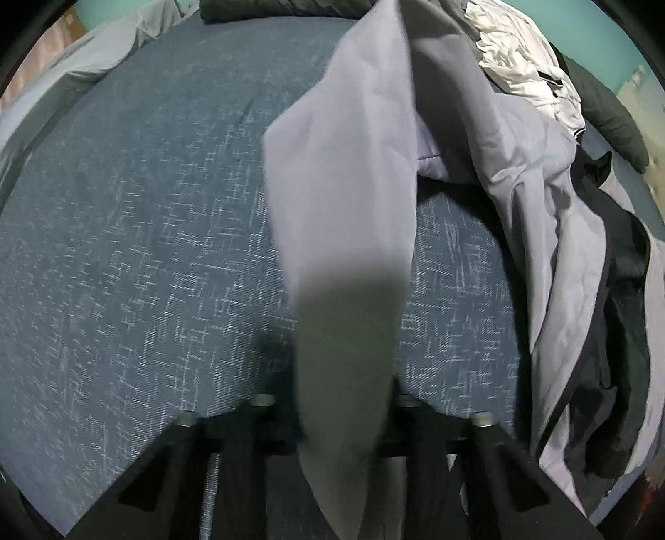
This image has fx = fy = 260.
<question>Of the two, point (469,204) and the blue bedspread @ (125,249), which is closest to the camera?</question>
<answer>The blue bedspread @ (125,249).</answer>
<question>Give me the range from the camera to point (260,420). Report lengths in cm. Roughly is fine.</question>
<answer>Somewhere near 7 centimeters.</answer>
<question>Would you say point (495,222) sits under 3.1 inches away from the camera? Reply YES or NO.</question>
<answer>NO</answer>
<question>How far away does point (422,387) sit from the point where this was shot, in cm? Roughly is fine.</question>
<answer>The camera is 13 centimeters from point (422,387).</answer>
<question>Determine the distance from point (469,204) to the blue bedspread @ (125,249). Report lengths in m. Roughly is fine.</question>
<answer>They're about 0.26 meters apart.</answer>
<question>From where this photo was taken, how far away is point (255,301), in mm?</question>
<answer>That's 135 millimeters.</answer>
